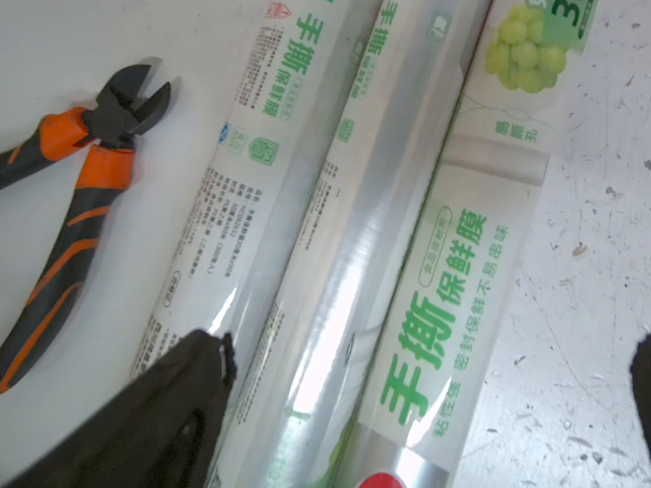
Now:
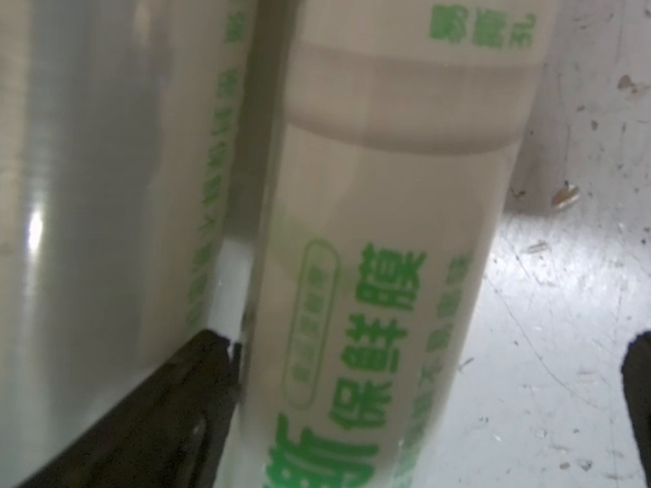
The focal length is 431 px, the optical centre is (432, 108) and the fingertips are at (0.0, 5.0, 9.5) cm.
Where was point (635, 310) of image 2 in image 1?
[624, 333]
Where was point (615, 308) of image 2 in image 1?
[612, 330]
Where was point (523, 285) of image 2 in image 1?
[557, 306]
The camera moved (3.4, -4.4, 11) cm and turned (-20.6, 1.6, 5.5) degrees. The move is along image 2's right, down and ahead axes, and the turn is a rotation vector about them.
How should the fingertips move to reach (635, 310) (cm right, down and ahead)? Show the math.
Match in image 1: (624, 333)
Lens distortion: small
With the camera's turn undone = (624, 333) rotated by (20.6, -1.6, -5.5) degrees = (603, 143)
Parallax in y = 143 - 310 = -167 px
Pixels from centre = 143 - 108 = 35 px
Depth = (focal length * move down - pixels from centre * move ahead) / parallax = (431 * (-4.4) - 35 * 11) / (-167) = (-1896.4 - 385) / (-167) = -2281.4 / (-167) = 13.7 cm
Right of the camera: about 6.5 cm
Down from the camera: about 6.0 cm
Offset = (right, down, depth) - fingertips = (6.5, 6.0, 13.7) - (0.0, 5.0, 9.5) = (6.5, 1.0, 4.2) cm
Between the fingers? no
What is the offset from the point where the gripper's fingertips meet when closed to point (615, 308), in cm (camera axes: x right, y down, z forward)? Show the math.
Match in image 1: (612, 330)
Lens distortion: small
With the camera's turn undone = (612, 330) rotated by (20.6, -1.6, -5.5) degrees = (592, 142)
Parallax in y = 142 - 308 = -166 px
Pixels from centre = 142 - 108 = 34 px
Depth = (focal length * move down - pixels from centre * move ahead) / parallax = (431 * (-4.4) - 34 * 11) / (-166) = (-1896.4 - 374) / (-166) = -2270.4 / (-166) = 13.7 cm
Right of the camera: about 5.8 cm
Down from the camera: about 5.9 cm
Offset = (right, down, depth) - fingertips = (5.8, 5.9, 13.7) - (0.0, 5.0, 9.5) = (5.8, 0.9, 4.2) cm
Between the fingers? no
